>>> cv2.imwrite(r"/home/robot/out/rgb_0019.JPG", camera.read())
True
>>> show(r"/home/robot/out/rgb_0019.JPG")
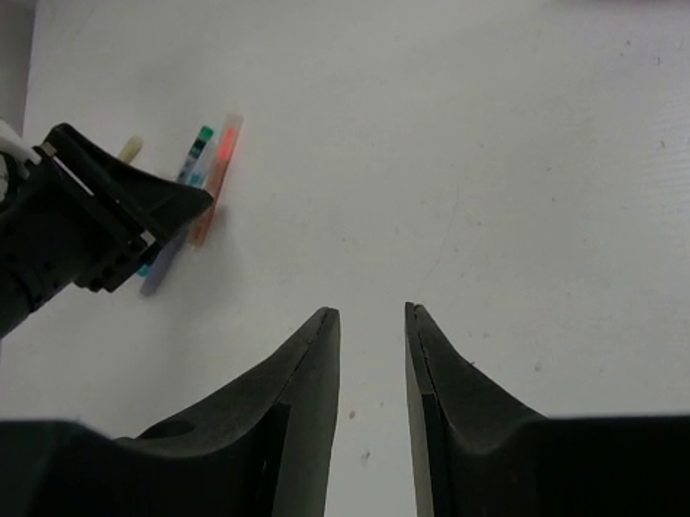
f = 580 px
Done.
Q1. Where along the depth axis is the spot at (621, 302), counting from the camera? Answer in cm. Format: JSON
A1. {"estimate_cm": 27.5}

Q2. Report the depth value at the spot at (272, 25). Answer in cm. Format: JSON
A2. {"estimate_cm": 46.7}

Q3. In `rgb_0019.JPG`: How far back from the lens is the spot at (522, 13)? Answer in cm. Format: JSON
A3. {"estimate_cm": 32.6}

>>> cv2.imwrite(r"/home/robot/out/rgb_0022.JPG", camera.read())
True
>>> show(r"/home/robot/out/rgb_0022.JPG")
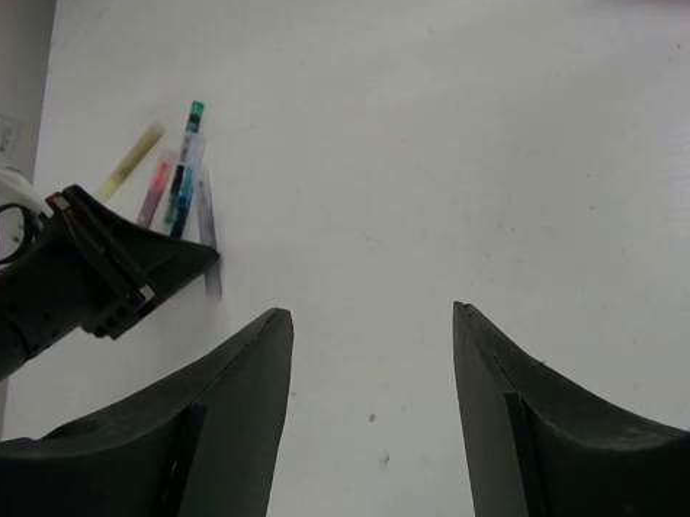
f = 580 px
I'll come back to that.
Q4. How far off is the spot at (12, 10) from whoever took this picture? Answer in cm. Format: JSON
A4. {"estimate_cm": 80.2}

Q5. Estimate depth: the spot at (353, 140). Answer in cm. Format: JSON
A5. {"estimate_cm": 40.0}

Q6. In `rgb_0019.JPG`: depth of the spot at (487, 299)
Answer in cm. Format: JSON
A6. {"estimate_cm": 32.0}

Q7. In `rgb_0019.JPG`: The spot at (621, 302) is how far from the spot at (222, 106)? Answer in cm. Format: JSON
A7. {"estimate_cm": 35.9}

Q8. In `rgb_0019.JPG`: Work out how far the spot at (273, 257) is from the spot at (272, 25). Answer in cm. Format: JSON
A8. {"estimate_cm": 19.2}

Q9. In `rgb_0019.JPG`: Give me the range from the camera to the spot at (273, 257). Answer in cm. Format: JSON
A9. {"estimate_cm": 43.4}

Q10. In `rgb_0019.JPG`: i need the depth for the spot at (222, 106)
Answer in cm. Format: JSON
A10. {"estimate_cm": 49.4}

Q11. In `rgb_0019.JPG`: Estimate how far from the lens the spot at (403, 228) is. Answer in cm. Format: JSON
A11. {"estimate_cm": 36.3}

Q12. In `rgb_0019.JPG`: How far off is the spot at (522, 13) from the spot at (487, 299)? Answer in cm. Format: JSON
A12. {"estimate_cm": 16.9}

